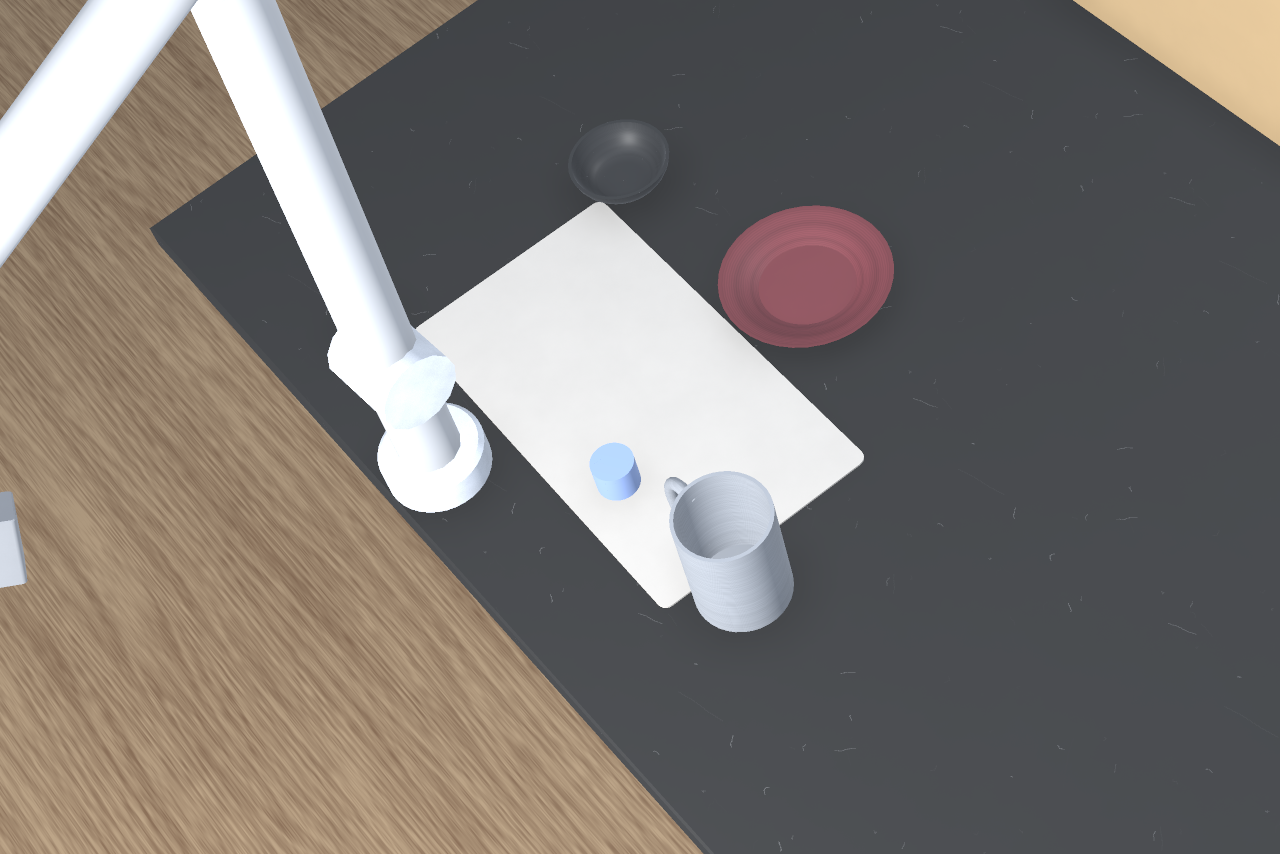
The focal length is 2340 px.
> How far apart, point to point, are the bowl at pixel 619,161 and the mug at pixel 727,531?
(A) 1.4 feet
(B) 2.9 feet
A
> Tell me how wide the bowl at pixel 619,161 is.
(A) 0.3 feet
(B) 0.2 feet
A
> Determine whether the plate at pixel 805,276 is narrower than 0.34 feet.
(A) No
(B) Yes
A
